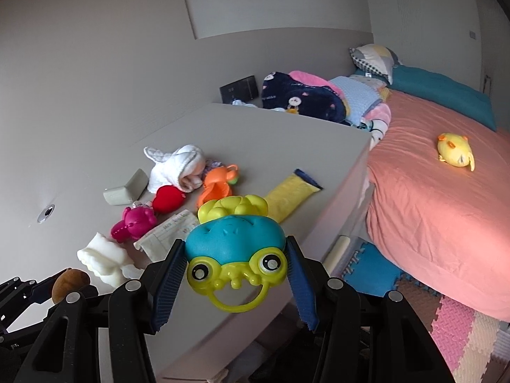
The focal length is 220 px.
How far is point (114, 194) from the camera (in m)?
0.31
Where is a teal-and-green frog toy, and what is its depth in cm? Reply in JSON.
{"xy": [237, 243], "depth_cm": 10.2}
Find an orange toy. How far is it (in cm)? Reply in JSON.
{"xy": [217, 182], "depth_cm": 28.2}
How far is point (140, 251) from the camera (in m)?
0.25
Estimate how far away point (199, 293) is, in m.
0.10
